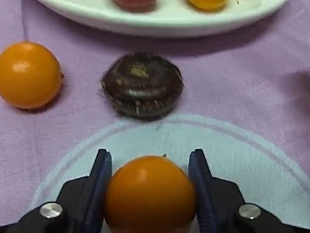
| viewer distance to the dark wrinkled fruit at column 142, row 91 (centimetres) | 14.3 |
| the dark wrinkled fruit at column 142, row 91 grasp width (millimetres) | 40 |
